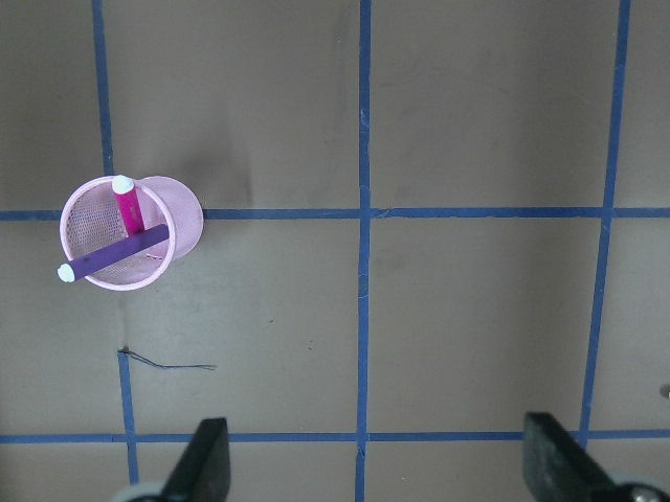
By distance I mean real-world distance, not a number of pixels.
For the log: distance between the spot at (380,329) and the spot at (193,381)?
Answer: approximately 8.0 inches
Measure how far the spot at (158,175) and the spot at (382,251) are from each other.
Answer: approximately 9.1 inches
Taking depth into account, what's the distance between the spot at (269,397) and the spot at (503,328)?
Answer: approximately 10.0 inches
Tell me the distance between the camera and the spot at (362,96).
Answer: approximately 18.0 inches
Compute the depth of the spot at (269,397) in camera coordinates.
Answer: approximately 20.1 inches
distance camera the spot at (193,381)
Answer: approximately 19.9 inches
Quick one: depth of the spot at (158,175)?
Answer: approximately 18.3 inches
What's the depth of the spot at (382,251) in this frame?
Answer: approximately 19.1 inches
